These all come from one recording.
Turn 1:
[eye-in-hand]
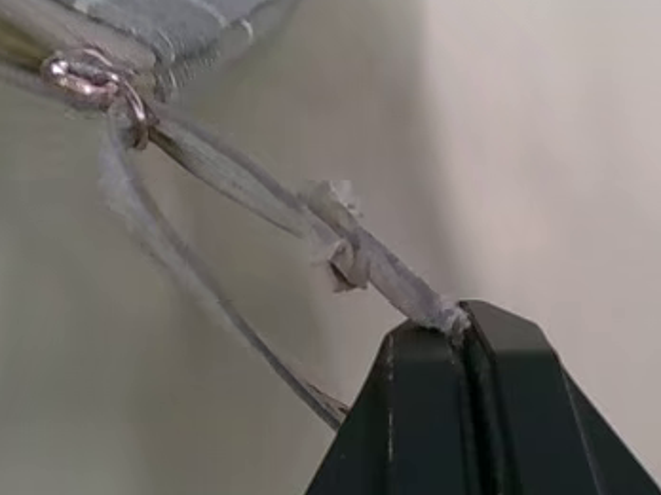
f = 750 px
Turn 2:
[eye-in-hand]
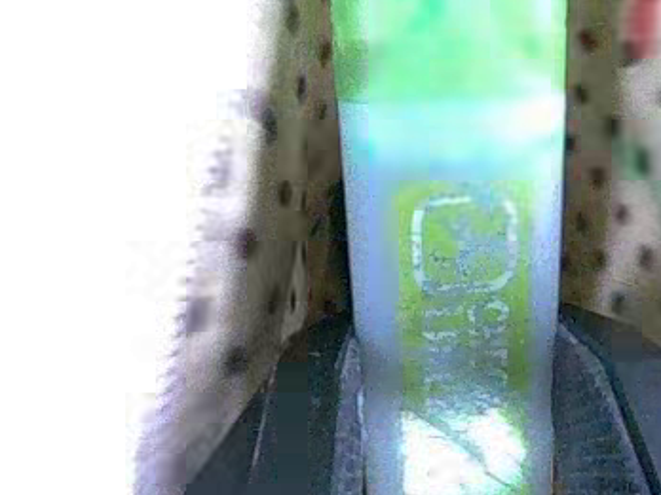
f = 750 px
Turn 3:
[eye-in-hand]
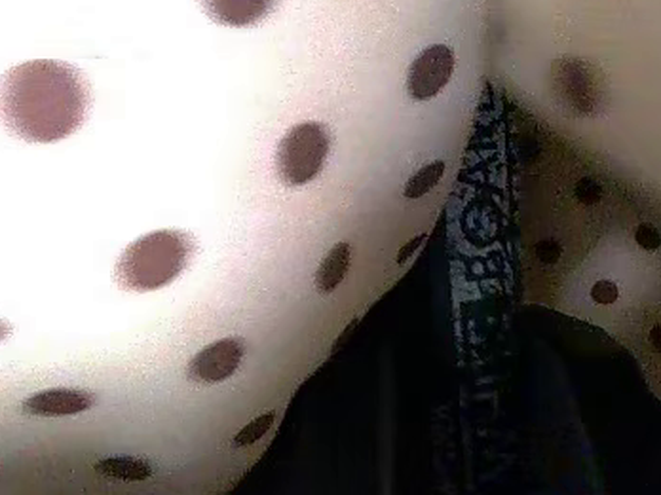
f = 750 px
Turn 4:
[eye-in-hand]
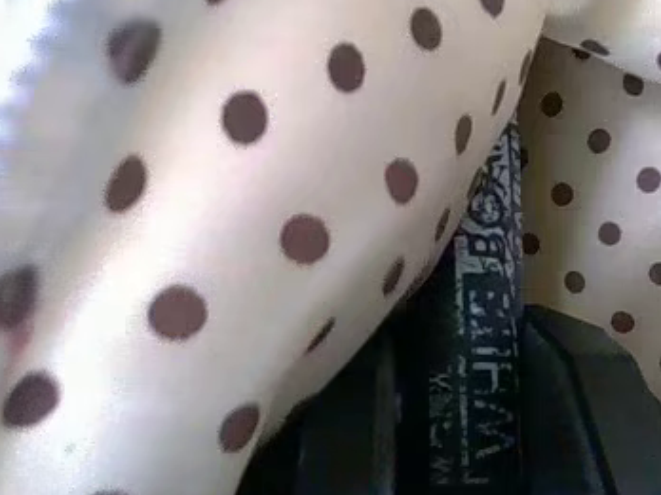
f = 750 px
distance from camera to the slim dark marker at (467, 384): 83 mm.
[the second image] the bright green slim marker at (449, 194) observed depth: 77 mm.
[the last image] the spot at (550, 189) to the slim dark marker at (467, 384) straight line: 39 mm.
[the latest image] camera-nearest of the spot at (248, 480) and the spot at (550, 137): The spot at (248, 480).
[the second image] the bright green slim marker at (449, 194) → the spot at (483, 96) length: 11 mm.
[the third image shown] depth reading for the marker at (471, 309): 78 mm.
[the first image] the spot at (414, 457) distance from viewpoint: 63 mm.
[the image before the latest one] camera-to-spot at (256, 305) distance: 62 mm.
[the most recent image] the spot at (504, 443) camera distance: 82 mm.
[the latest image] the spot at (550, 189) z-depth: 109 mm.
